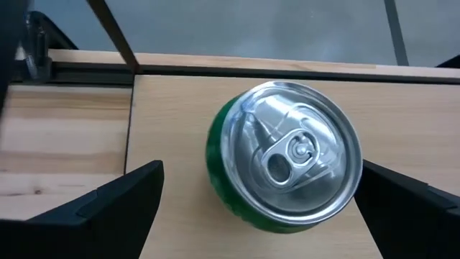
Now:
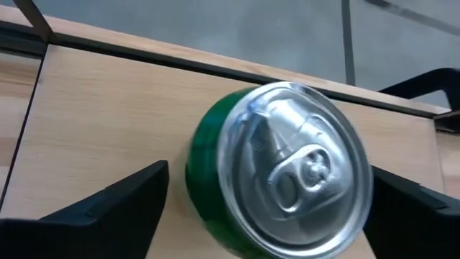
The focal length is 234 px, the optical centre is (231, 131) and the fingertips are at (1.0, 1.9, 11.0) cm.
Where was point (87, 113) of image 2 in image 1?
[169, 125]
